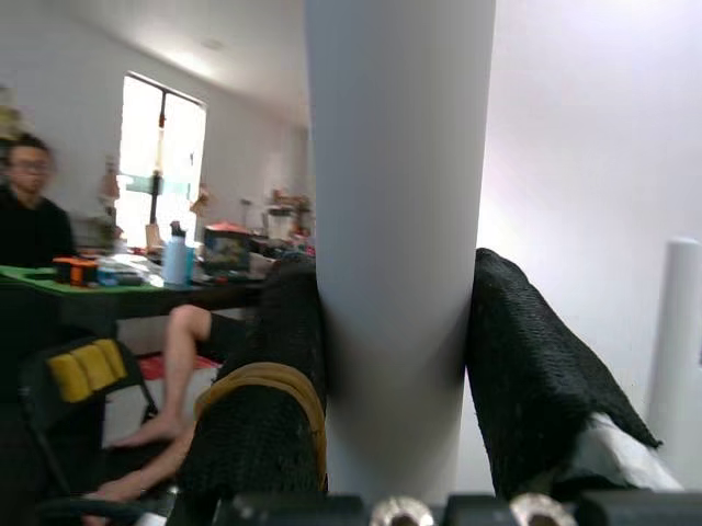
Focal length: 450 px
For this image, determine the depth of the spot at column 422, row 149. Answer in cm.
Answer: 6.6 centimeters
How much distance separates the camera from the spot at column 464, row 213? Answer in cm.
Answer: 7.2 centimeters
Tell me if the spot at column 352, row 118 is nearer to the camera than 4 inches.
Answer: Yes
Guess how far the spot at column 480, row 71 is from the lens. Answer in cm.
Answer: 6.7 centimeters
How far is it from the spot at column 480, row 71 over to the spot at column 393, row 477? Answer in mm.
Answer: 74 millimeters
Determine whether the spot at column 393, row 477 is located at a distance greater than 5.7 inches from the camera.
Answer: No
